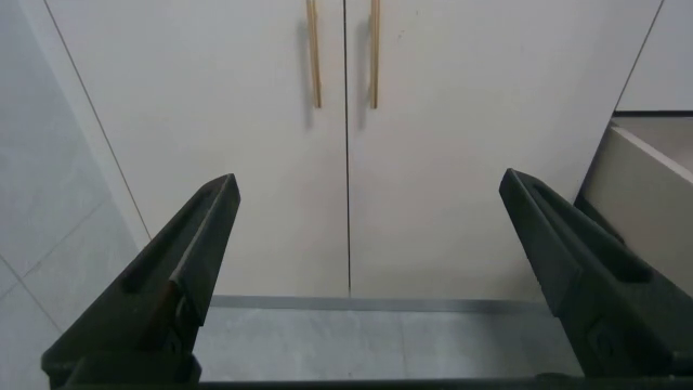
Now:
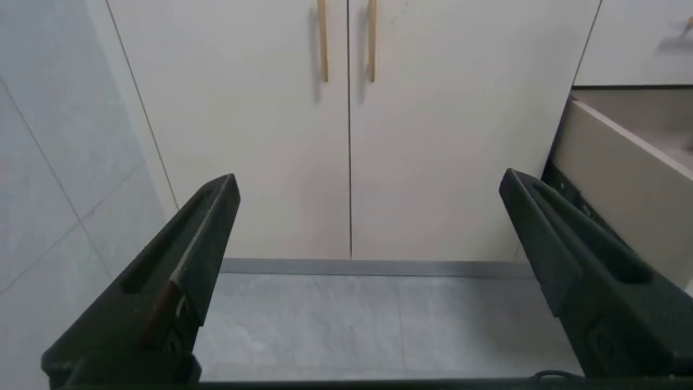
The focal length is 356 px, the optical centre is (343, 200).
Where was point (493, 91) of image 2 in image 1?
[518, 117]
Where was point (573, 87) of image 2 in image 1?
[615, 111]
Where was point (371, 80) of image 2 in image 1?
[374, 106]
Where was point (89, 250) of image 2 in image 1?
[33, 313]
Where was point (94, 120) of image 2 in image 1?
[39, 156]
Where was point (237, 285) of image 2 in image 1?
[224, 321]
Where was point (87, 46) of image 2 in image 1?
[25, 66]
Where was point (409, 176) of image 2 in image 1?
[417, 210]
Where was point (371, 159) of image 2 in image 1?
[373, 193]
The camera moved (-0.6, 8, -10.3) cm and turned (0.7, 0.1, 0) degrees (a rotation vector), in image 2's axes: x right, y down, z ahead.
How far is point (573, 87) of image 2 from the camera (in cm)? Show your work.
In image 1: (615, 111)
Lens distortion: small
Corrected for the turn = (615, 111) rotated by (-0.7, -0.1, 0) degrees = (613, 116)
Parallax in x = 613 - 573 = 40 px
Pixels from centre = 613 - 343 = 270 px
Depth = (focal length × move right - pixels from centre × move ahead) / parallax = (356 × (-0.6) - 270 × (-10.3)) / 40 = (-213.6 - (-2781)) / 40 = 2567.4 / 40 = 64.2 cm
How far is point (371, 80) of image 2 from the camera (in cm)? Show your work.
In image 1: (374, 106)
Lens distortion: small
Corrected for the turn = (374, 106) rotated by (-0.7, -0.1, 0) degrees = (373, 111)
Parallax in y = 111 - 80 = 31 px
Pixels from centre = 111 - 200 = -89 px
Depth = (focal length × move down - pixels from centre × move ahead) / parallax = (356 × 8 - (-89) × (-10.3)) / 31 = (2848 - 916.7) / 31 = 1931.3 / 31 = 62.3 cm
